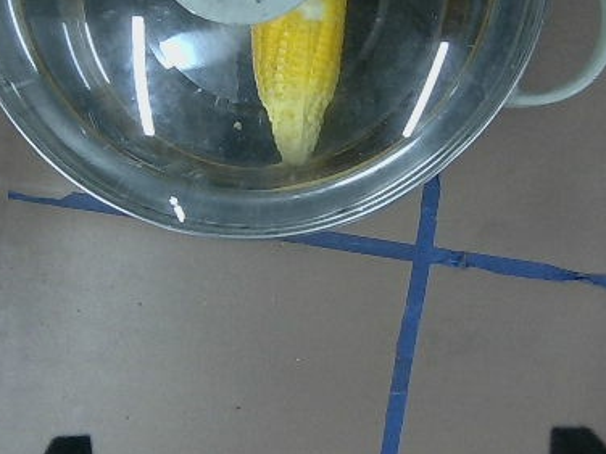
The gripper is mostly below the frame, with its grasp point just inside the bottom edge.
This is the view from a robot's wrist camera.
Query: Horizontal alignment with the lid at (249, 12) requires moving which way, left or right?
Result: Left.
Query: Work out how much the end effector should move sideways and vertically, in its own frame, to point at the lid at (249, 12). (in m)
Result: Left by 0.017 m; up by 0.104 m.
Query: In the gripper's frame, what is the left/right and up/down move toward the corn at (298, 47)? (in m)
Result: Right by 0.005 m; up by 0.096 m.
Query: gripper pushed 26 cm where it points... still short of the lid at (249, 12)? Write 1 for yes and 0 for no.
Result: 0
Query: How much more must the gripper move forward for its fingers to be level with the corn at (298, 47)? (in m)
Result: 0.196 m.
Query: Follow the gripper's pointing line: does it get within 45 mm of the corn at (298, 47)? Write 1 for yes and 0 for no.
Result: 0
